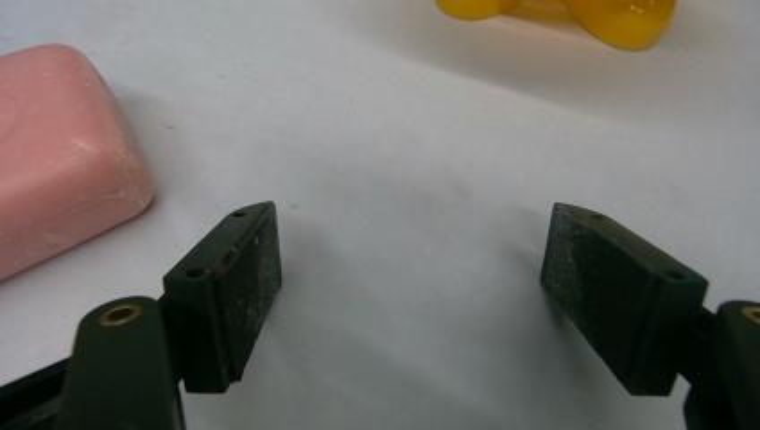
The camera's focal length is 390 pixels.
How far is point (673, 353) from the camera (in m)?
0.064
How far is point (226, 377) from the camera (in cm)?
6.6
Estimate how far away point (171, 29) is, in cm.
15.2
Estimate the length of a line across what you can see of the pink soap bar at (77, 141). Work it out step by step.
Actual span ≈ 5.6 cm
Edge pixels: (77, 51), (77, 244)
Span in the image = 244 - 51 = 193 px
